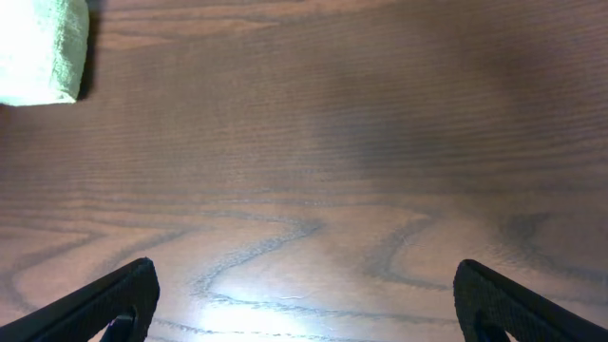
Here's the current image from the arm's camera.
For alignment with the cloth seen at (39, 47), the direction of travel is left.
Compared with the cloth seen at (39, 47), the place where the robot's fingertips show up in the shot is lower.
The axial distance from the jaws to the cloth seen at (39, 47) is 0.214 metres.
